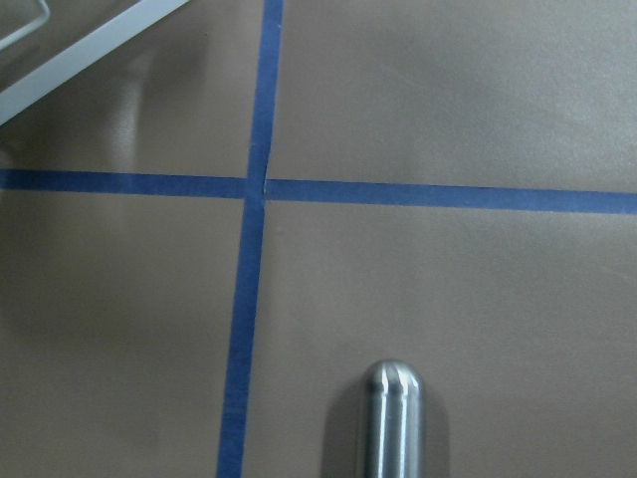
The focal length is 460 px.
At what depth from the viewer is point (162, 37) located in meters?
0.224

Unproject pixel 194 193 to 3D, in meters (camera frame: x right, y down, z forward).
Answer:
(-0.055, -0.021, 0.204)

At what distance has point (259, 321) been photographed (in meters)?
0.190

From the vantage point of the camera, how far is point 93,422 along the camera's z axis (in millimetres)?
182

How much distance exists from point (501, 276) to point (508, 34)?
0.117 m

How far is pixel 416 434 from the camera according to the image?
0.539 ft

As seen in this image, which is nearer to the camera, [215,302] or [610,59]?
[215,302]

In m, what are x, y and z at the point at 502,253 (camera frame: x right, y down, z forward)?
(0.077, 0.005, 0.194)

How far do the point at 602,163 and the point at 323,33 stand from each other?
0.140 metres

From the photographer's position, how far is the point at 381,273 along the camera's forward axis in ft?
0.634

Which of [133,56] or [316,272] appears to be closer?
[316,272]

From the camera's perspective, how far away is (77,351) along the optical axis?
189mm

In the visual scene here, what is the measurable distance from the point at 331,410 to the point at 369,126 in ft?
0.403

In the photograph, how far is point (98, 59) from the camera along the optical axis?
0.222 m

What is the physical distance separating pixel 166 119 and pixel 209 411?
0.130 meters

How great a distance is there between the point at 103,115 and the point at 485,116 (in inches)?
6.91

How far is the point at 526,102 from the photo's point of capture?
8.30 inches

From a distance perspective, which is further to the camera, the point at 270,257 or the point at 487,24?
the point at 487,24

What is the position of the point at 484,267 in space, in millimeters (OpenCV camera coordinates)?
(69, 11, 193)

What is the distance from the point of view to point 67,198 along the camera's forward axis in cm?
20.5

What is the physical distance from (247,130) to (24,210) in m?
0.104
